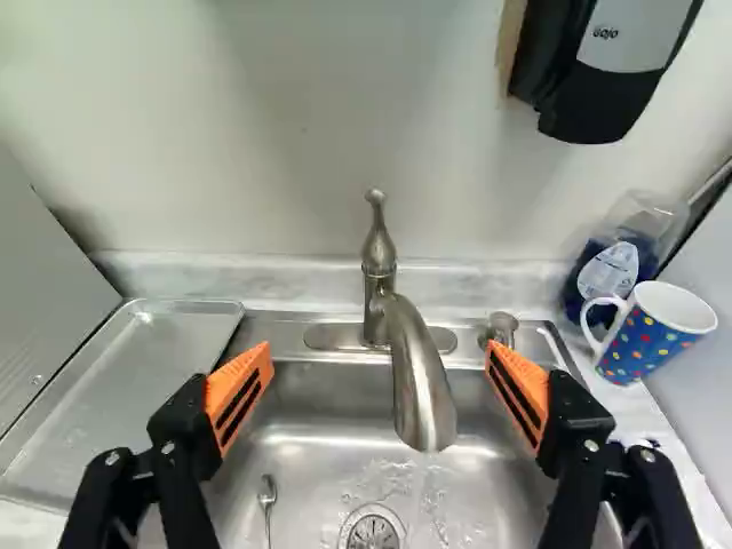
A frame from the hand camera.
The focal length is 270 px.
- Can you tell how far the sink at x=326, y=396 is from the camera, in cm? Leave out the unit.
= 49.1
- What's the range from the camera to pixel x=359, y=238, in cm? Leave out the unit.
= 46.3
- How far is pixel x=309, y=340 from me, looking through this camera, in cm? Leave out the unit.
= 46.9
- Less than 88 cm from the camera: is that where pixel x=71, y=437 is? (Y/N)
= Y.
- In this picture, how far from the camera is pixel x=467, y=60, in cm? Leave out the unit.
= 29.7
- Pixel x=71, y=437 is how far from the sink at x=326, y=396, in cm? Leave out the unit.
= 35.0
